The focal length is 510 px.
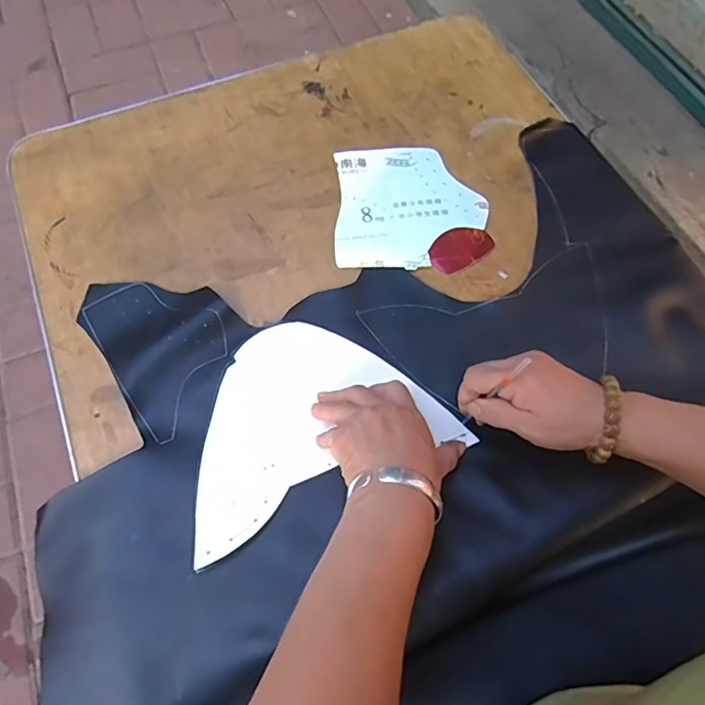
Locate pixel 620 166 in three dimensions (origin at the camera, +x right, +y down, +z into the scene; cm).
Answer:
(57.0, -39.5, 109.3)

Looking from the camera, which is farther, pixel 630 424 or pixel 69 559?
pixel 69 559

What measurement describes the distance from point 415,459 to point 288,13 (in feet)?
5.59

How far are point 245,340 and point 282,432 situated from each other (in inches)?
3.85

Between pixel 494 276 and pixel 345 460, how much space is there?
0.26 m

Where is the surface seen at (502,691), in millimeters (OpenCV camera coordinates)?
(99, 225, 343)

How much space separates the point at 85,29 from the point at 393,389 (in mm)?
1736

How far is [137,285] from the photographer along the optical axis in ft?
1.64

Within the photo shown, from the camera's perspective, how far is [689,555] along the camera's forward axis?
0.41 meters

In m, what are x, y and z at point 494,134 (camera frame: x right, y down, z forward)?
(0.162, -0.248, 0.586)

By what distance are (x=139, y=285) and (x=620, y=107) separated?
1127 millimetres

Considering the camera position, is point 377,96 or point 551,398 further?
point 377,96

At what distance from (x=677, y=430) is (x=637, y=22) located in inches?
52.53

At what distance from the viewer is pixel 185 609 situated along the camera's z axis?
15.08 inches

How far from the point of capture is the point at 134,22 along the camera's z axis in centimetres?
155.0

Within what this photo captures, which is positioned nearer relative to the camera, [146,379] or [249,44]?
[146,379]

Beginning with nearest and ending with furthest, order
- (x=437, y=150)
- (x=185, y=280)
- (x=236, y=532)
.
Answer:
1. (x=236, y=532)
2. (x=185, y=280)
3. (x=437, y=150)

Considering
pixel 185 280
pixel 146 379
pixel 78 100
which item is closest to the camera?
pixel 146 379

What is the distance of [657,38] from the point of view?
1197 mm

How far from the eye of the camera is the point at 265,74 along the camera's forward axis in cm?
63.0

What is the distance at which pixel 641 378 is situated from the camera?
45.2 centimetres

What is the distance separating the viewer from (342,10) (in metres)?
1.61

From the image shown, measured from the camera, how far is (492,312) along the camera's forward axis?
484 millimetres
